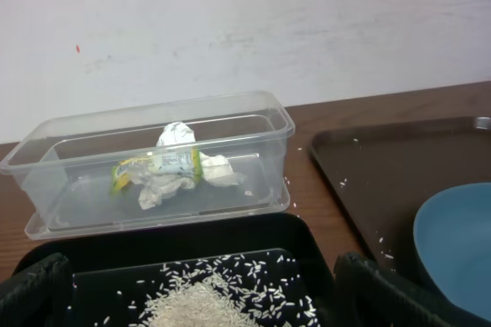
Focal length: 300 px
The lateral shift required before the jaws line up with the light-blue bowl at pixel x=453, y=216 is 23.3 centimetres to the right.
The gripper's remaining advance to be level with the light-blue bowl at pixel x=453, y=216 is 15.2 centimetres.
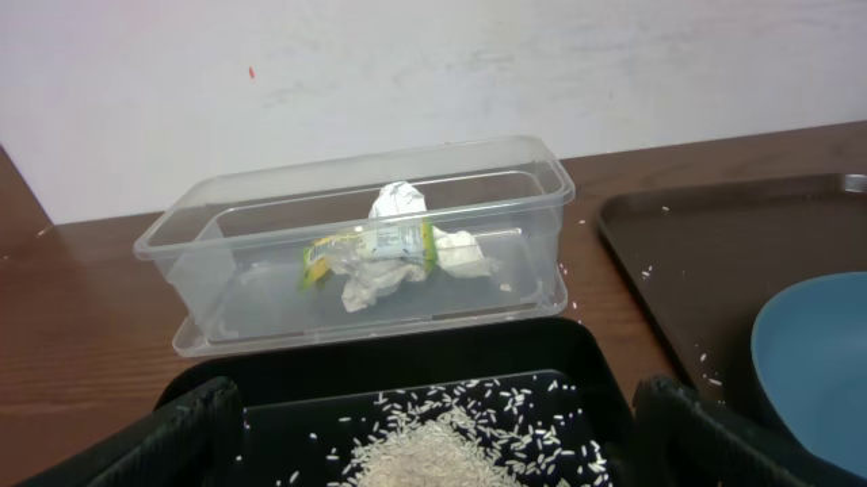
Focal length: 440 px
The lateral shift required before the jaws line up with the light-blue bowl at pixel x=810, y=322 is 23.3 centimetres to the right.
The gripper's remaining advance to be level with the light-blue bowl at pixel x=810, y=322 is 15.2 centimetres.
